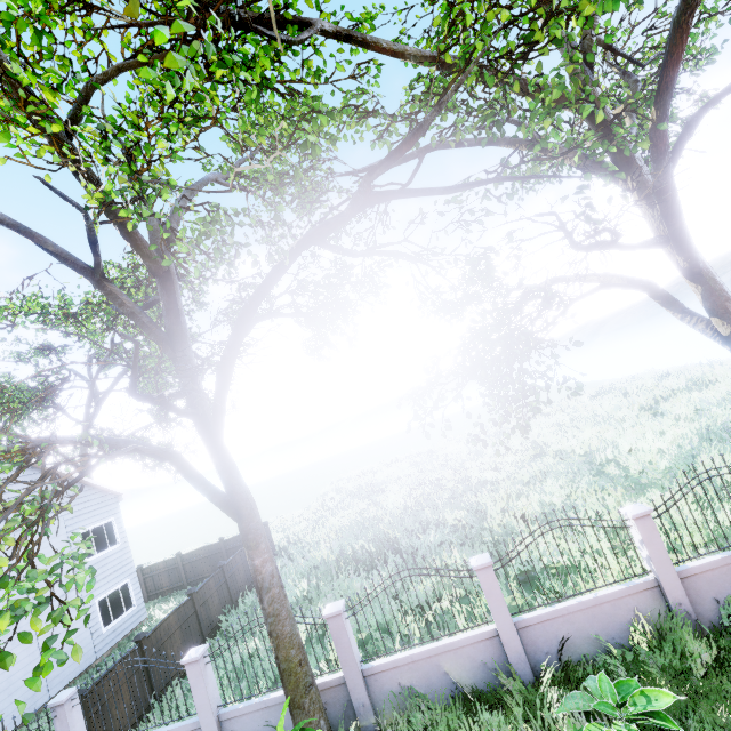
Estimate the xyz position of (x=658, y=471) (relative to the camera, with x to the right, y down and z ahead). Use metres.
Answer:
(12.07, 4.35, 15.06)

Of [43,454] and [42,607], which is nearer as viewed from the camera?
[42,607]

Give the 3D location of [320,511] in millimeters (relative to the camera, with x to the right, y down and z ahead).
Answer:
(-3474, 11212, 28141)

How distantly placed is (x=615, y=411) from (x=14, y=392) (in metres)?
43.4

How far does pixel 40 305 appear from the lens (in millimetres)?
8562

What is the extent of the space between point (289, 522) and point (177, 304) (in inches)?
968

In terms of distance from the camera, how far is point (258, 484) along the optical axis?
245 ft

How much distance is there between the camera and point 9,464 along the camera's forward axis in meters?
4.53

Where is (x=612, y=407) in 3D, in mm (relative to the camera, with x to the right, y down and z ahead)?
(18574, 3131, 27453)

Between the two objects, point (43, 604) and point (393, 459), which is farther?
point (393, 459)

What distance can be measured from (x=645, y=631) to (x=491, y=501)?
1028 centimetres

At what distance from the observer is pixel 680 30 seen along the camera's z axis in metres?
3.91

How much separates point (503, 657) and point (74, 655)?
7.59 m

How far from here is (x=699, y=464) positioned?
13.8 m

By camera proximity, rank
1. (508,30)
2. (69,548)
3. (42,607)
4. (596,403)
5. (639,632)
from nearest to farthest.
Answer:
(42,607), (508,30), (639,632), (69,548), (596,403)

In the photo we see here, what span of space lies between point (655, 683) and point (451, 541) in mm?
8702

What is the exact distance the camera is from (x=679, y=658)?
21.8ft

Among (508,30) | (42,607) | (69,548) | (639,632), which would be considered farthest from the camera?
(69,548)

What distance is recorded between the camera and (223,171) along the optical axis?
455cm

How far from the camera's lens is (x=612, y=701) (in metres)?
5.81

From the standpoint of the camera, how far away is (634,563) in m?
9.23

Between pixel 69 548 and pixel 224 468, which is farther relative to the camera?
pixel 69 548

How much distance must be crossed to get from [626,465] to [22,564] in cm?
2049
